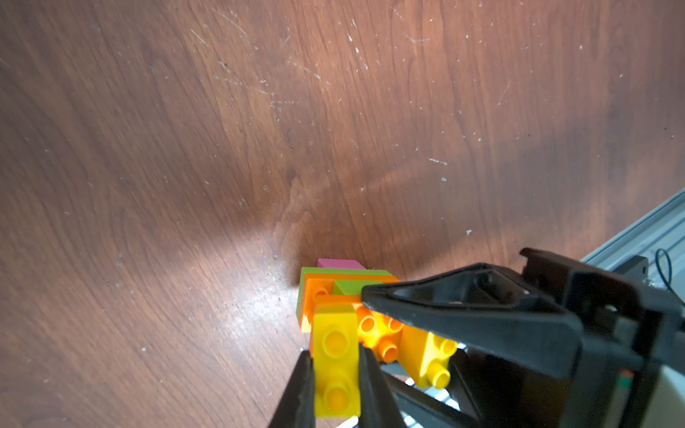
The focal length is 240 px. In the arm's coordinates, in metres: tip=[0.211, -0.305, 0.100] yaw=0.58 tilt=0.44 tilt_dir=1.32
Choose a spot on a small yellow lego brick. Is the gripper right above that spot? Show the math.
Small yellow lego brick: at (334, 323)
Going straight down, the gripper lands at: (311, 300)
Error right in the picture ≈ -0.005 m, after correcting for the viewing angle (in raw pixels, the point is right of the landing spot)
Error up in the picture ≈ 0.020 m, after correcting for the viewing angle (in raw pixels, the point is below the landing spot)
Picture right, in the arm's axes = (cos(yaw), sin(yaw)) = (cos(0.58), sin(0.58)) = (0.836, 0.548)
Picture up, in the arm's axes = (-sin(yaw), cos(yaw)) = (-0.548, 0.836)
Move = error right × picture right + error up × picture up = -0.005 × (0.836, 0.548) + 0.020 × (-0.548, 0.836) = (-0.015, 0.014) m
New position = tip + move = (0.211, -0.305) + (-0.015, 0.014) = (0.196, -0.291) m
Length of the move = √((-0.015)² + 0.014²) = 0.021 m
Lined up (within 0.02 m)? 0.021 ≥ 0.02, so no
